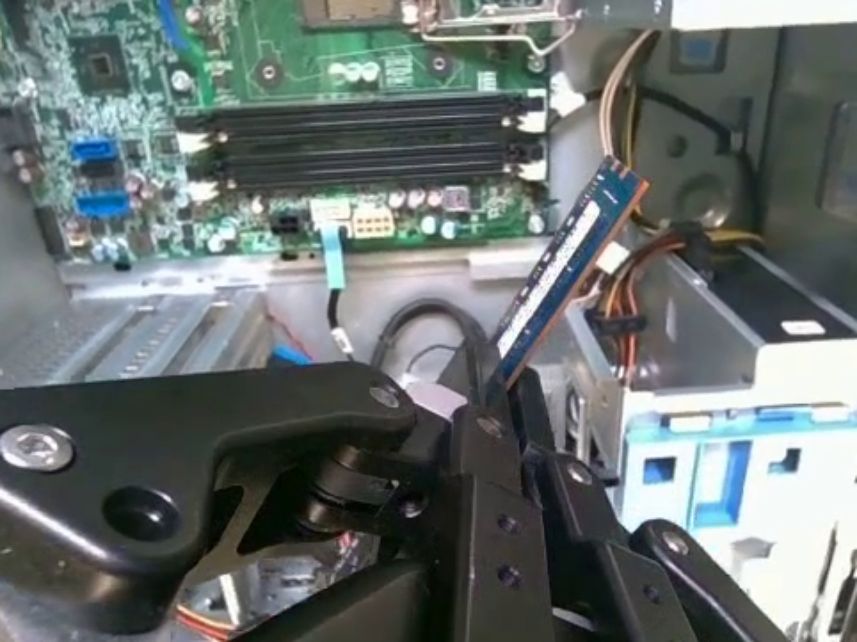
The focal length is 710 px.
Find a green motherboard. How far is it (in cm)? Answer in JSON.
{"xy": [198, 118], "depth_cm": 30.1}
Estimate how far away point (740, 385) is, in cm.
23.3
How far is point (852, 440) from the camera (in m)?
0.235
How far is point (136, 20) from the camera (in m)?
0.297
